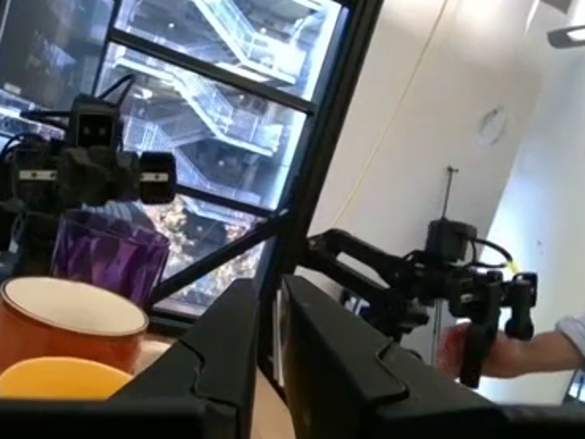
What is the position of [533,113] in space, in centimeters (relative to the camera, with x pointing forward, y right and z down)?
(310.4, 135.3, -60.6)

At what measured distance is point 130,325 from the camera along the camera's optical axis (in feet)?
1.047

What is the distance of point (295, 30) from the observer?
288.6 cm

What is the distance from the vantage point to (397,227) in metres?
3.006

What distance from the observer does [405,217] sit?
300.8 cm

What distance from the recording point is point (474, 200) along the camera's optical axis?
3.092 meters

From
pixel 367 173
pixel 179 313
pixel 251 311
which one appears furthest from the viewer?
pixel 367 173

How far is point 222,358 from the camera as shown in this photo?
2.68 inches

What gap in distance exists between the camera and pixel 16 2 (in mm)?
831

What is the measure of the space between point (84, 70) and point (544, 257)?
2.648 meters

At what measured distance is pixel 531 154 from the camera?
3.058 m

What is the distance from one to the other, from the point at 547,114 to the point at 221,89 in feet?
5.968

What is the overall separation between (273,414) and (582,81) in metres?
2.991

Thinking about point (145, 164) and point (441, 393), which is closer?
point (441, 393)

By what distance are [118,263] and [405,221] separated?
8.360ft

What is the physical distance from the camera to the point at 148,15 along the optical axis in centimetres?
264.5

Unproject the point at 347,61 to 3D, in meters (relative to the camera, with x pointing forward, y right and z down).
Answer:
(0.797, 0.082, -0.242)

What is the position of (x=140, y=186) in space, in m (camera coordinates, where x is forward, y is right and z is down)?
(0.602, -0.184, -0.040)

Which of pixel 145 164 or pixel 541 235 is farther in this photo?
pixel 541 235

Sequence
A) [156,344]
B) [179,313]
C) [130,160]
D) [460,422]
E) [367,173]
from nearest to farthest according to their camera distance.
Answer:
[460,422] → [130,160] → [156,344] → [179,313] → [367,173]

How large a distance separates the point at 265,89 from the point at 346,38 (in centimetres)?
212.2

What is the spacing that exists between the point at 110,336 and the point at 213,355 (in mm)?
252

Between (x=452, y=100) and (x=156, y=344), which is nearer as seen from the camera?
(x=156, y=344)
